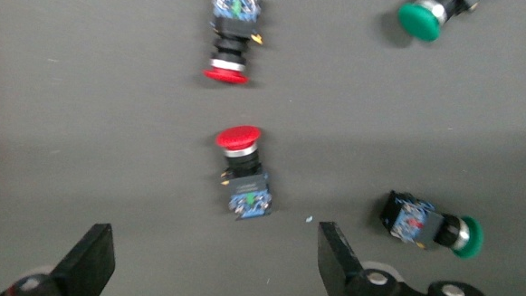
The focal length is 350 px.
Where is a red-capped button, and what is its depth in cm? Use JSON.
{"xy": [239, 137], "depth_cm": 30.0}
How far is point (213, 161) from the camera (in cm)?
32.9
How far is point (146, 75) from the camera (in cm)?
31.5
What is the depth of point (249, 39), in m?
0.287
